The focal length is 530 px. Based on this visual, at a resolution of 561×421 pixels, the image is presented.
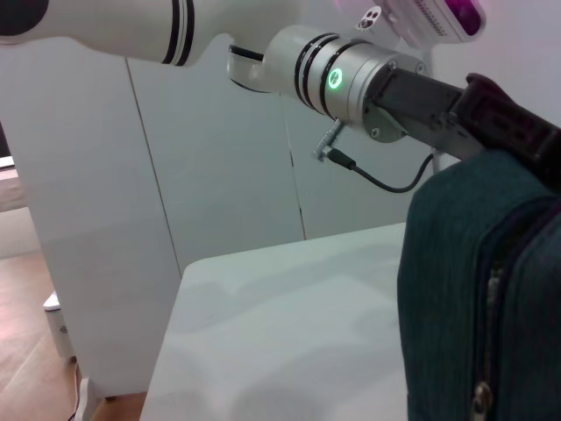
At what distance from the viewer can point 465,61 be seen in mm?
1056

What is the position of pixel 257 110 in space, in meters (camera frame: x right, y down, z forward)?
(-0.073, -0.256, 1.331)

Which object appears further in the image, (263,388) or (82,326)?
(82,326)

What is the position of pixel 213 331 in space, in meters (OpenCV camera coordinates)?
(-0.073, 0.119, 0.530)

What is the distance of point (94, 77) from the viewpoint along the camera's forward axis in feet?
4.356

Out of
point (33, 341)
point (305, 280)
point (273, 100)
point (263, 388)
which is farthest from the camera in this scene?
point (33, 341)

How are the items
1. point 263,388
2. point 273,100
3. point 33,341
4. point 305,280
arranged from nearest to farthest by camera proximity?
point 263,388 → point 305,280 → point 273,100 → point 33,341

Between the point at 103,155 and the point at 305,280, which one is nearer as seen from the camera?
the point at 305,280

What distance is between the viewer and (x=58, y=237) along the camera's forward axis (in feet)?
4.836

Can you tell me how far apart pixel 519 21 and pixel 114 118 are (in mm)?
959

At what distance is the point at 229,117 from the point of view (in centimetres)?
134.3

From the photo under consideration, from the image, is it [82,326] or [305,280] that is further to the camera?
[82,326]

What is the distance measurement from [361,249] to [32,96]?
3.459ft

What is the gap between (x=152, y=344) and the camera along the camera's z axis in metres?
1.592

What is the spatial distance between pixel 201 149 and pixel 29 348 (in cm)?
122.2

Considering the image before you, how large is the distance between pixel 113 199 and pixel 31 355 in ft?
3.049

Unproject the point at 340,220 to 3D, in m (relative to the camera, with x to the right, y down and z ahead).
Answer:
(0.145, 0.023, 1.417)

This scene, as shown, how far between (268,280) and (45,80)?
1004mm

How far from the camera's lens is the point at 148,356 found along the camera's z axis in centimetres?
160.9

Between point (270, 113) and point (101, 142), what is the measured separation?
0.447m

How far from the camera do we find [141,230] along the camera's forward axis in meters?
1.462

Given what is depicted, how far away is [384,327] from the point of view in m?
0.492

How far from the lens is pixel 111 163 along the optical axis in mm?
1401
